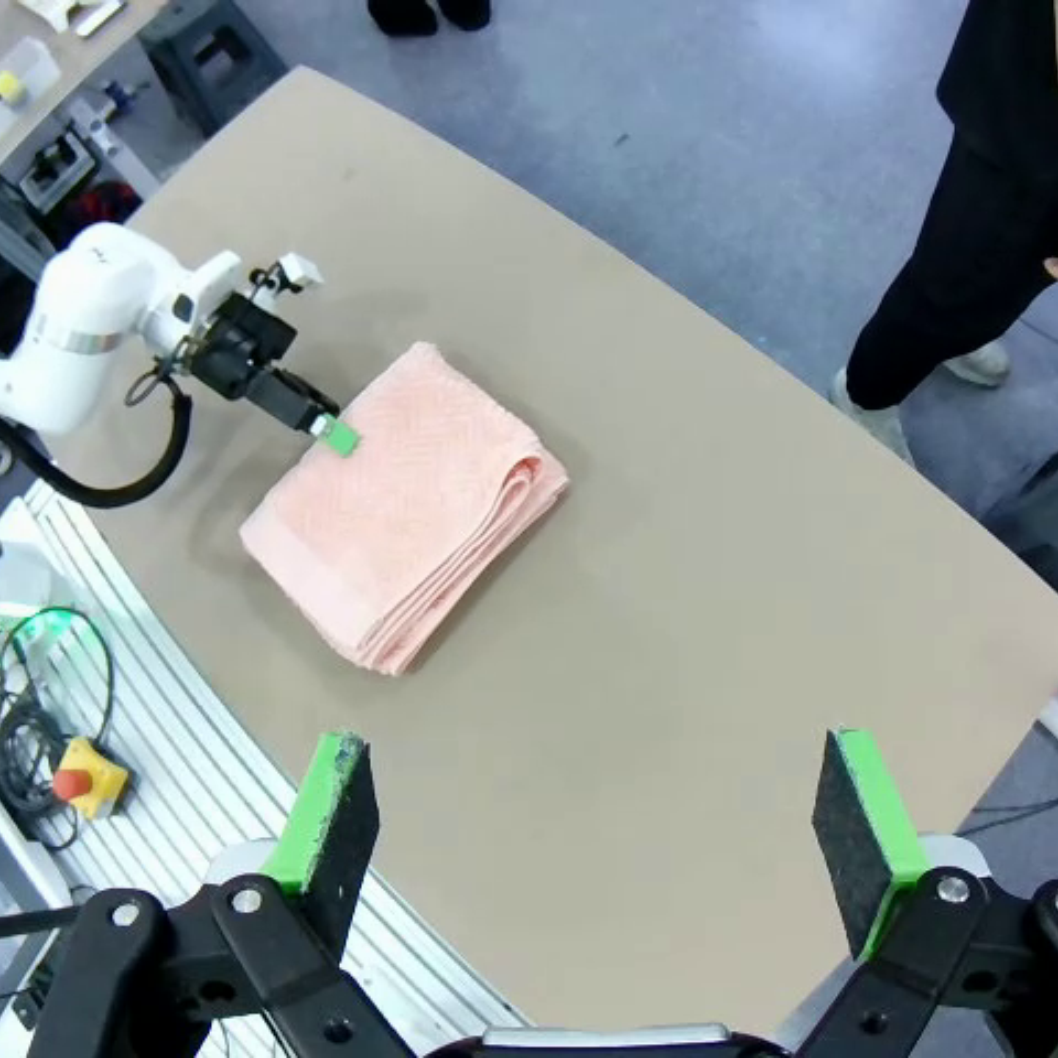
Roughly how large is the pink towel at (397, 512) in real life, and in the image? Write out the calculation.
True span ≈ 24.8 cm
Opposite edges: (307, 614), (494, 404)
Apparent span = sqrt((494 - 307)^2 + (614 - 404)^2) = 281 px
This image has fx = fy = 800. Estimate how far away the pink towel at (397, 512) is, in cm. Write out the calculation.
Depth = focal length * true span / apparent span = 800 * 24.8 / 281 = 70.6 cm
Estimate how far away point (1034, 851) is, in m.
1.358
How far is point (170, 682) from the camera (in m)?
0.891
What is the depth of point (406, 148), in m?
0.871
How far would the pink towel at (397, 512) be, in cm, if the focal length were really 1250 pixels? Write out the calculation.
Depth = focal length * true span / apparent span = 1250 * 24.8 / 281 = 110.3 cm
